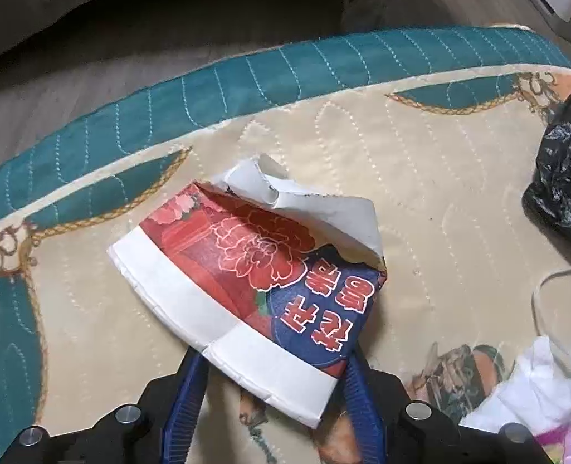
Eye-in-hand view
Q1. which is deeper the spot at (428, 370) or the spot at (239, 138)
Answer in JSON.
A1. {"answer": "spot at (239, 138)"}

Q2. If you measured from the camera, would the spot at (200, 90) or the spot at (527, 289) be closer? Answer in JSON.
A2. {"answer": "spot at (527, 289)"}

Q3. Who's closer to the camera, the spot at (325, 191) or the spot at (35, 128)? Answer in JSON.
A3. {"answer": "spot at (325, 191)"}

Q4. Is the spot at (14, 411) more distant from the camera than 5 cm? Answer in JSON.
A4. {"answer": true}

